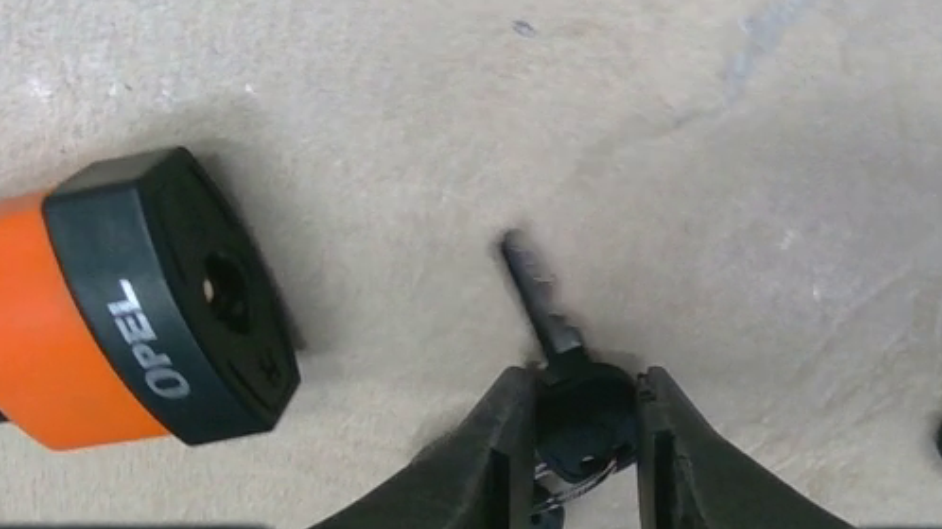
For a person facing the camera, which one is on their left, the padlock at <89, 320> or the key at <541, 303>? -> the key
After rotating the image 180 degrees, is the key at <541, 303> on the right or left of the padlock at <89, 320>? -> left
